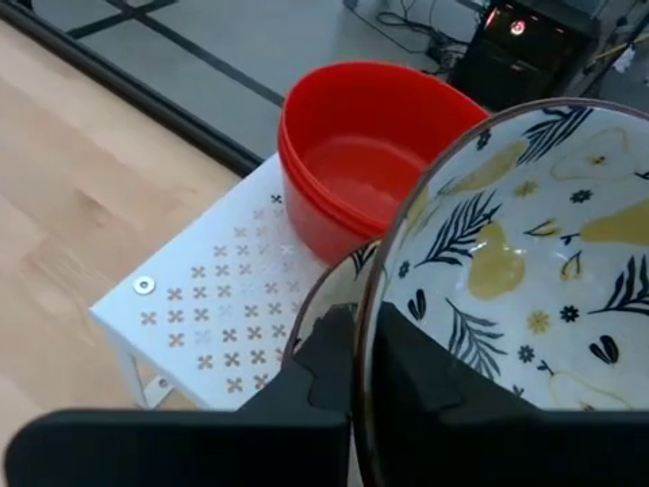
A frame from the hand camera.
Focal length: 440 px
Do you think the spot at pixel x=43, y=332 or the spot at pixel x=260, y=215 is closer to the camera?
the spot at pixel x=260, y=215
how far is it the spot at pixel x=605, y=382 to the spot at pixel x=260, y=215
Report lengths in inches.
7 inches
Is the spot at pixel x=399, y=92 nearer to the camera than the spot at pixel x=605, y=382, or the other way round?
the spot at pixel x=605, y=382
Which is the closer of the two, the spot at pixel x=34, y=41 or the spot at pixel x=300, y=41?
the spot at pixel x=34, y=41
From the camera, how far is the spot at pixel x=425, y=29 in inches?
98 inches
Give me the direct distance from the spot at pixel x=34, y=41 to the spot at pixel x=300, y=41. Report lengths in inches.
76 inches
